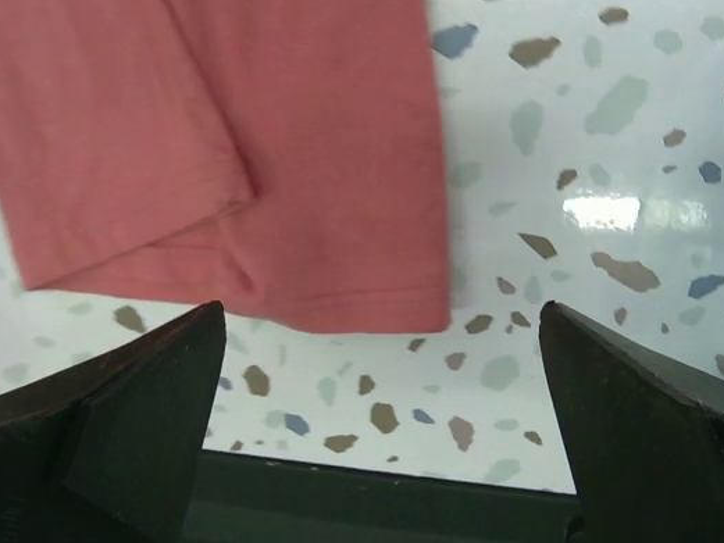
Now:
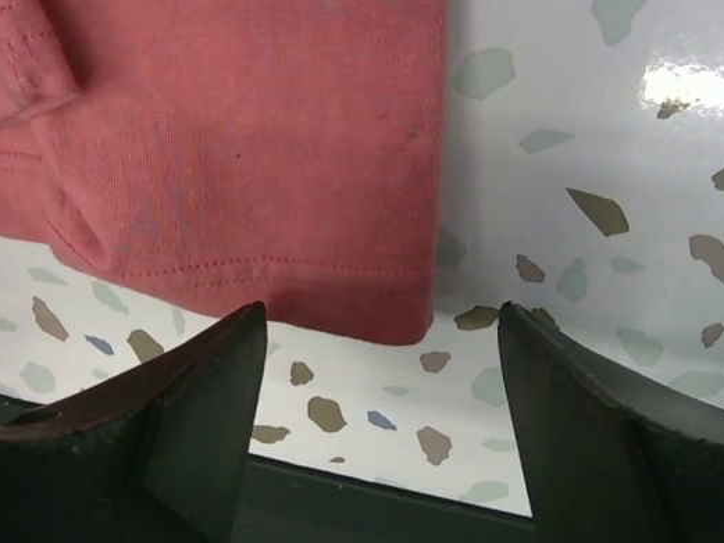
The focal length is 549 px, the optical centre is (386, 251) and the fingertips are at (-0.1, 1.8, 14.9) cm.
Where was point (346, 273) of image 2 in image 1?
[397, 293]
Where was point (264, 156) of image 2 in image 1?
[349, 228]
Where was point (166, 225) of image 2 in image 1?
[293, 273]
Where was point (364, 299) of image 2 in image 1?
[409, 309]
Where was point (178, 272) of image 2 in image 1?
[300, 302]
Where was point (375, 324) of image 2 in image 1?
[419, 322]
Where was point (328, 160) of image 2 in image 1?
[385, 227]
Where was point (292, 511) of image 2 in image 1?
[357, 516]
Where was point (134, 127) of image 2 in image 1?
[278, 218]
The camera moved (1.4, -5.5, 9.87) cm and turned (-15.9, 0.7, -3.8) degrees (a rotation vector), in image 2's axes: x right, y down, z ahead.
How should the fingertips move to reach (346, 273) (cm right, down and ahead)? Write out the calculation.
In image 1: (397, 293)
Lens distortion: small
Without the rotation = (397, 293) rotated by (15.9, -0.7, 3.8) degrees = (393, 140)
Disparity in y = 140 - 273 = -133 px
Pixels from centre = 140 - 251 = -111 px
Depth = (focal length * move down - pixels from centre * move ahead) / disparity = (549 * (-5.5) - (-111) * 9.87) / (-133) = (-3019.5 - (-1095.57)) / (-133) = -1923.93 / (-133) = 14.5 cm
Right of the camera = (x - centre x) * depth / focal length = (346 - 386) * 14.5 / 549 = -1.1 cm
Down from the camera = (y - centre y) * depth / focal length = (273 - 251) * 14.5 / 549 = 0.6 cm
From the fingertips = (right, down, depth) - fingertips = (-1.1, 0.6, 14.5) - (-0.1, 1.8, 14.9) = (-1.0, -1.2, -0.4) cm
Between the fingers? maybe
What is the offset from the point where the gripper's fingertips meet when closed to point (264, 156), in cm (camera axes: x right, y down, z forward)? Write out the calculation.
In image 1: (349, 228)
Lens distortion: small
Without the rotation = (349, 228) rotated by (15.9, -0.7, 3.8) degrees = (347, 67)
Disparity in y = 67 - 156 = -89 px
Pixels from centre = 67 - 251 = -184 px
Depth = (focal length * move down - pixels from centre * move ahead) / disparity = (549 * (-5.5) - (-184) * 9.87) / (-89) = (-3019.5 - (-1816.08)) / (-89) = -1203.42 / (-89) = 13.5 cm
Right of the camera = (x - centre x) * depth / focal length = (264 - 386) * 13.5 / 549 = -3.0 cm
Down from the camera = (y - centre y) * depth / focal length = (156 - 251) * 13.5 / 549 = -2.3 cm
From the fingertips = (right, down, depth) - fingertips = (-3.0, -2.3, 13.5) - (-0.1, 1.8, 14.9) = (-2.9, -4.1, -1.4) cm
Between the fingers? no
